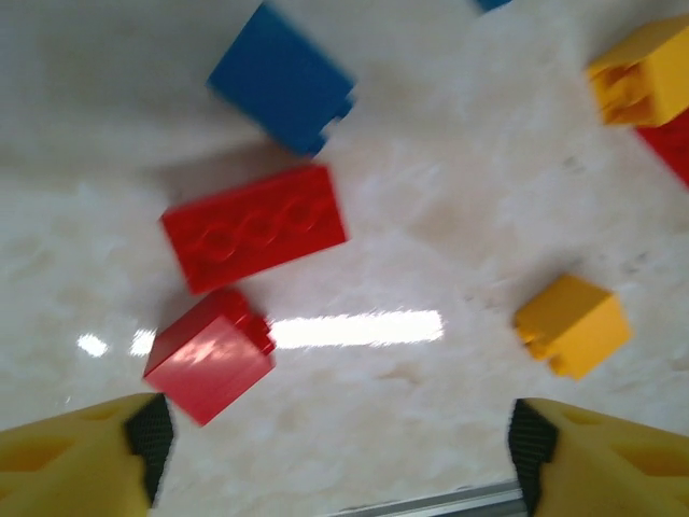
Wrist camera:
> Now find how far point column 233, row 73 is from the red bricks seen at column 254, row 225. Give it in centimeters.
approx. 5.2 cm
> Any idea how far point column 61, row 259 is from point column 417, row 345? Give it in centimeters.
approx. 16.5 cm
> Work out how far point column 540, row 38 is from the camera's viewpoint. Give it in centimeters.
approx. 18.9 cm
> Which is more close to camera, the red bricks seen at column 254, row 225 or point column 417, row 345?
the red bricks seen at column 254, row 225
